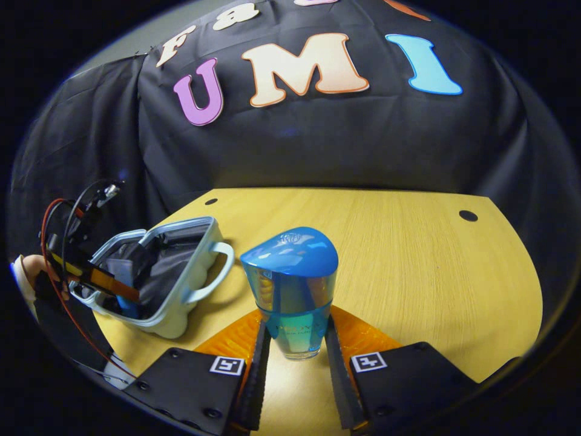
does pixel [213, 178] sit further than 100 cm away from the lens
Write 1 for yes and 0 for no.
0

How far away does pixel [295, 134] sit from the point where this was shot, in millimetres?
592 mm.

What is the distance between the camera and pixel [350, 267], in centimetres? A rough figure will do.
33 cm.

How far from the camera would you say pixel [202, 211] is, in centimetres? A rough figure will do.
70 cm.

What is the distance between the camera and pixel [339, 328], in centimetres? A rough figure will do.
10 cm.

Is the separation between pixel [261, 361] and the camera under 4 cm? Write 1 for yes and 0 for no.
0

